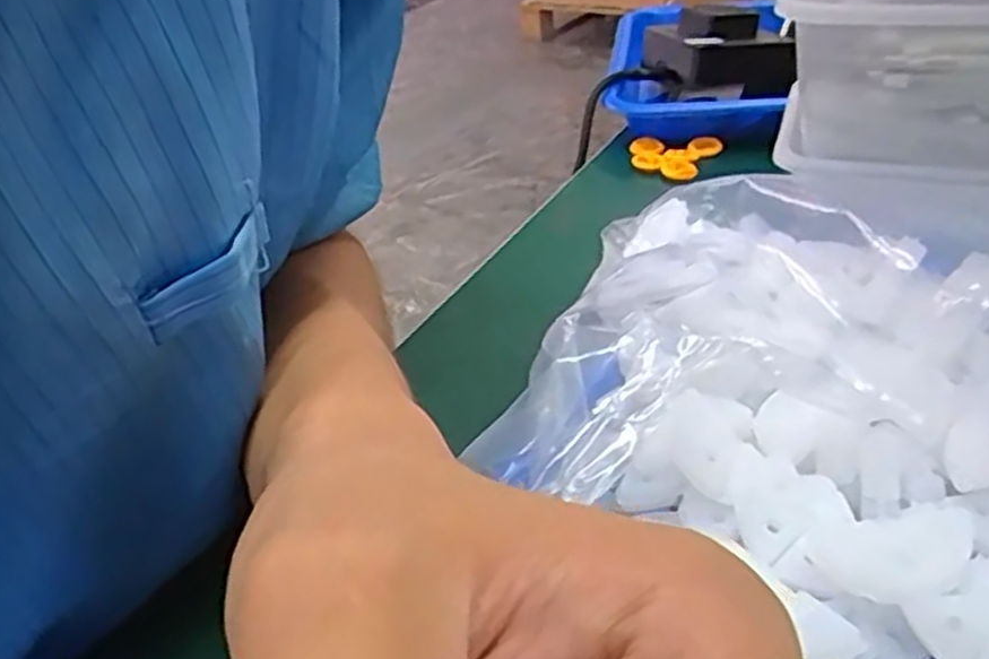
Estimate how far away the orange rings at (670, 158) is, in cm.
51.5
